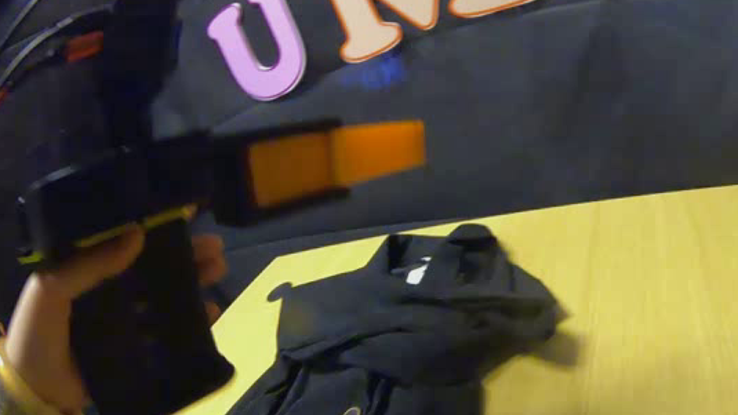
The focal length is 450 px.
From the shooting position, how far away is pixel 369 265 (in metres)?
0.629

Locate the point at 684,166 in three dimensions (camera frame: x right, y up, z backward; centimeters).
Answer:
(41.8, 9.0, -51.9)

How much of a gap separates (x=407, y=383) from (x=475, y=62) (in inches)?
20.79

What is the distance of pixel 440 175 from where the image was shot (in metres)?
0.779

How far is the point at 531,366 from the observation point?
0.333 m

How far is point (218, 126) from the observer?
1.073 m

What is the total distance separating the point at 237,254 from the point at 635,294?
3.476ft

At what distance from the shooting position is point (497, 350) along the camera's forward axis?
353mm

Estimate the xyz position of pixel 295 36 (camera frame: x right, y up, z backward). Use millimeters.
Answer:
(-173, 372, -817)

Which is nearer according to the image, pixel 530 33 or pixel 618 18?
pixel 618 18

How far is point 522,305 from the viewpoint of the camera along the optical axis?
334 mm

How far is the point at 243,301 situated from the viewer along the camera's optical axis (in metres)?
0.800

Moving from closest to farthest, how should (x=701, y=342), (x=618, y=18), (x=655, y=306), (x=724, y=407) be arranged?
(x=724, y=407)
(x=701, y=342)
(x=655, y=306)
(x=618, y=18)

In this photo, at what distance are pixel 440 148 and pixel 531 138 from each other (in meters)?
0.158

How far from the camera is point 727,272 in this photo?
31.3cm

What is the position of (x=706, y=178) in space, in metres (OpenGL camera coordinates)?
(0.448, 0.073, -0.504)

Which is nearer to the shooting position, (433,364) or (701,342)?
(701,342)

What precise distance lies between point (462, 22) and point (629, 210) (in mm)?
403

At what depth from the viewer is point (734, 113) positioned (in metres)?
0.449

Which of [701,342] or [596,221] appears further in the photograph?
[596,221]

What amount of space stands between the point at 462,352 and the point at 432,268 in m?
0.149

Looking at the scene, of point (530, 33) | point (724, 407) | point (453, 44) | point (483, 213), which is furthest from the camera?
point (483, 213)

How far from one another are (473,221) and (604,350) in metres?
0.416
